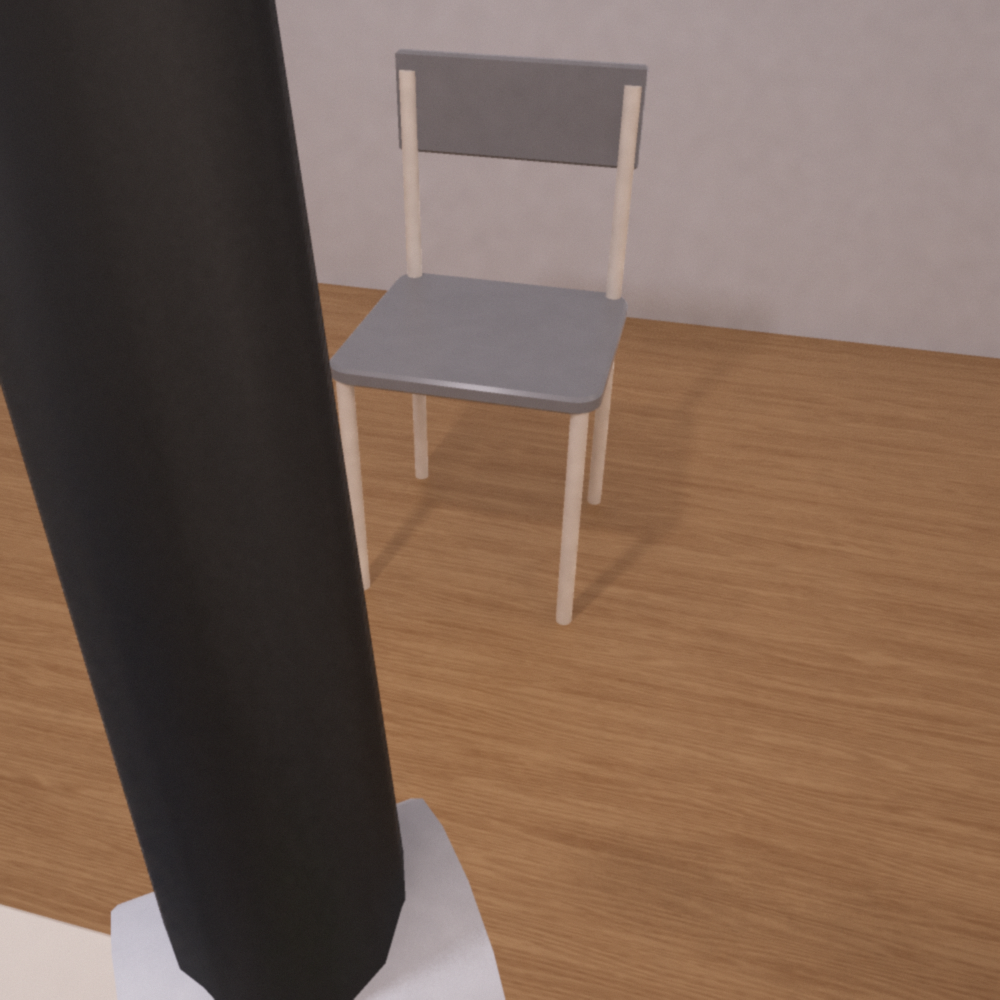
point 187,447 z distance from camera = 19.8 centimetres
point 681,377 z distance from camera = 243.4 centimetres
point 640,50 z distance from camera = 233.0 centimetres
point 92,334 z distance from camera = 18.5 centimetres
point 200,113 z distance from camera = 17.9 centimetres
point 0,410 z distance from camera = 223.1 centimetres
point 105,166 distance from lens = 17.4 centimetres
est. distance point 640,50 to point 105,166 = 244.2 centimetres
